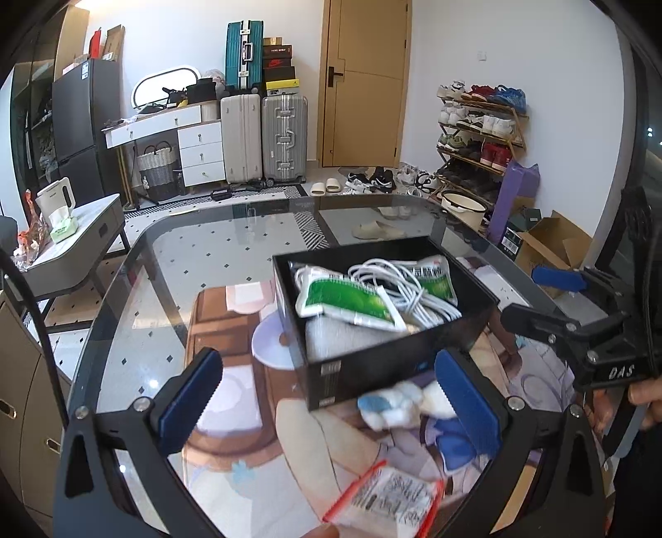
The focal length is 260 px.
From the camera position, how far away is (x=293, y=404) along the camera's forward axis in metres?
0.188

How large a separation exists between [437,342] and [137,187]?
8.073 feet

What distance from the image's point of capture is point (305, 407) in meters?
0.187

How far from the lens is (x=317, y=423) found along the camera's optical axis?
0.576 feet

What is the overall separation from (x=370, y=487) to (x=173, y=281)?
13.21 inches

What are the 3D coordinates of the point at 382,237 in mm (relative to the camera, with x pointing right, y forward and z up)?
(92, 436, 67)

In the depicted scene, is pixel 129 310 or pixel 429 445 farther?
pixel 129 310

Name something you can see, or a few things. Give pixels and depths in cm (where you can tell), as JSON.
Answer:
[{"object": "black box", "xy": [389, 364], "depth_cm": 17.3}, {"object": "red-edged packet", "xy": [389, 501]}, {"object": "kettle", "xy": [58, 199]}, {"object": "shoe rack", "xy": [480, 133], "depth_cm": 122.3}, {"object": "grey cloth", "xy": [351, 337], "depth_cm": 16.9}, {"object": "green sachet", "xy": [343, 300], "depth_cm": 18.3}]

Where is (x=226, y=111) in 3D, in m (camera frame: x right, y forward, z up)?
(-0.737, 1.438, 1.178)

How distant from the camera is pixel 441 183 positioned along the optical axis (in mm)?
1721

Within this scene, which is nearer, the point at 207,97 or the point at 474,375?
the point at 474,375

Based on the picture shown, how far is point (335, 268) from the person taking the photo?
249 mm

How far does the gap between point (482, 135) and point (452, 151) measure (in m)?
0.327

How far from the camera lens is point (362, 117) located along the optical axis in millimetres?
2178

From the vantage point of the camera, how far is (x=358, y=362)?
0.155 m

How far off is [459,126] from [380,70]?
1206 millimetres

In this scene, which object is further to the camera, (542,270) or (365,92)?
(365,92)

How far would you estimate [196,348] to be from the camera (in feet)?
0.728
